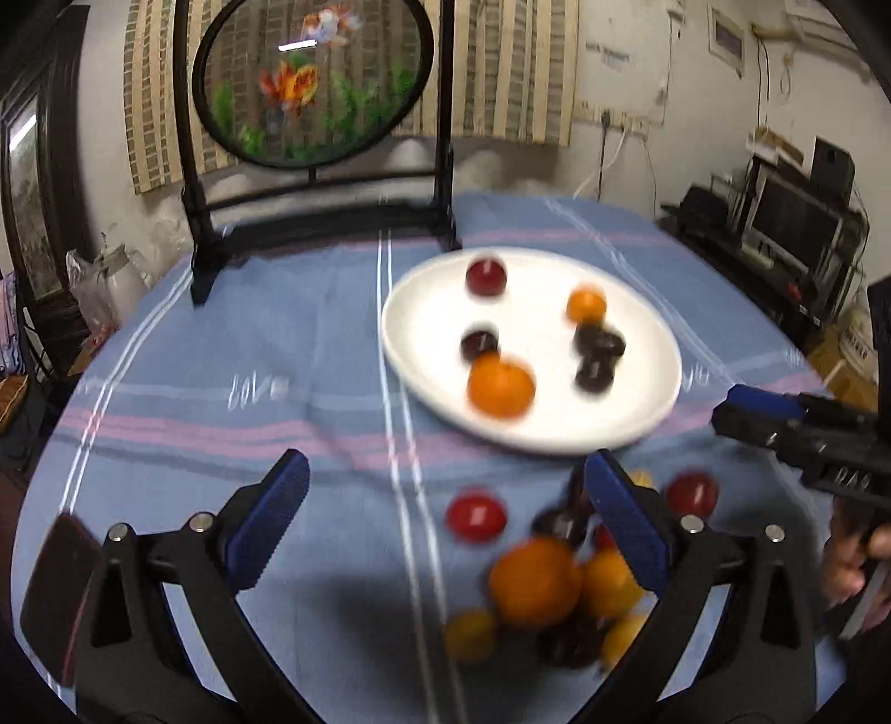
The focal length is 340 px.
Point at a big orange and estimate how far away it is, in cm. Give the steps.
Pixel: (499, 385)
Opposite edges: (469, 376), (532, 400)
Span in the image = √((532 − 469)² + (400 − 376)²) = 67 px
Actual span ≈ 4.3 cm
Depth = focal length × actual span ÷ span in the image = 340 × 4.3 ÷ 67 = 21.8 cm
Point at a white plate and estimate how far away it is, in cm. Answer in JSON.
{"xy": [428, 312], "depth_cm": 31.1}
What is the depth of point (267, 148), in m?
0.327
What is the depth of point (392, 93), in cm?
32.1
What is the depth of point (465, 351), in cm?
25.8
